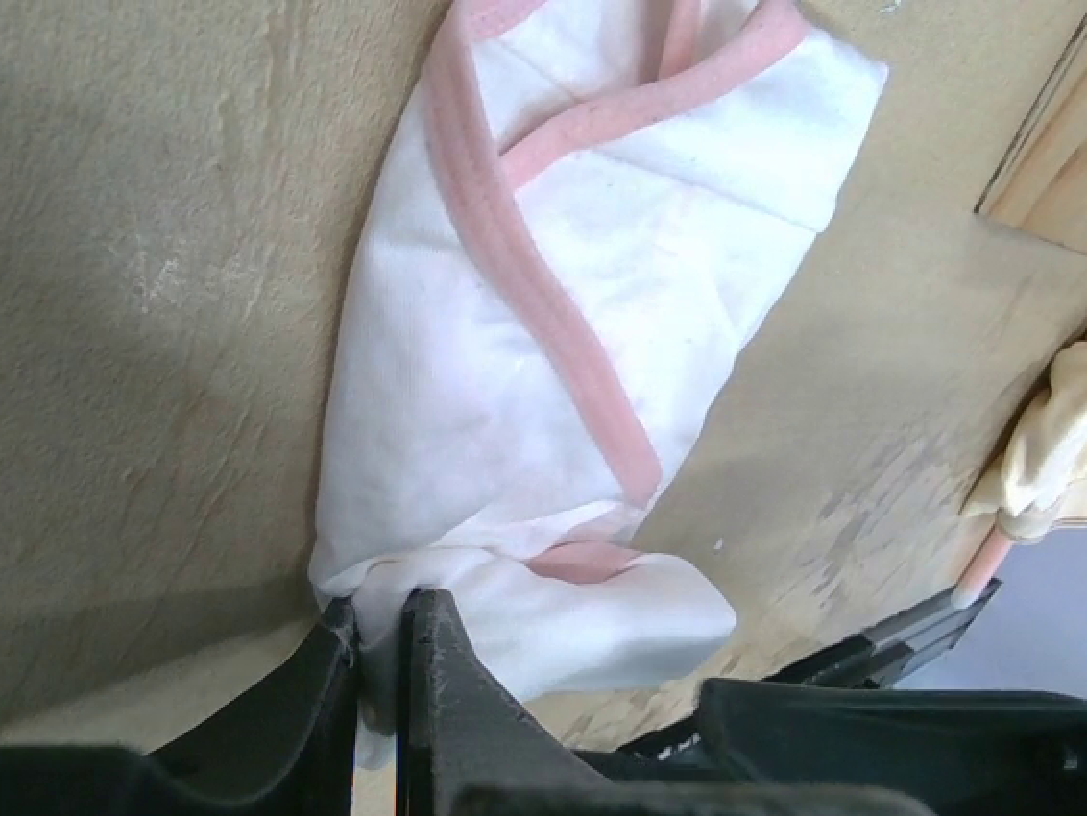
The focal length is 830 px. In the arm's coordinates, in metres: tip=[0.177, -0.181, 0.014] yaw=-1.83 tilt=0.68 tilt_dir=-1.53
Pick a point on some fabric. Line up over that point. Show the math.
Fabric: pixel (627, 143)
Spot straight below the gripper: (363, 570)
Gap right in the picture ≈ 0.045 m
Gap up in the picture ≈ 0.073 m
Picture right, in the arm's axes = (cos(yaw), sin(yaw)) = (cos(-1.83), sin(-1.83)) = (-0.256, -0.967)
Picture up, in the arm's axes = (-sin(yaw), cos(yaw)) = (0.967, -0.256)
Move = gap right × picture right + gap up × picture up = 0.045 × (-0.256, -0.967) + 0.073 × (0.967, -0.256) = (0.059, -0.062) m
New position = tip + move = (0.177, -0.181) + (0.059, -0.062) = (0.236, -0.243) m
Length of the move = √(0.059² + (-0.062)²) = 0.086 m
Lined up before moving (within 0.02 m)? 0.086 ≥ 0.02, so no
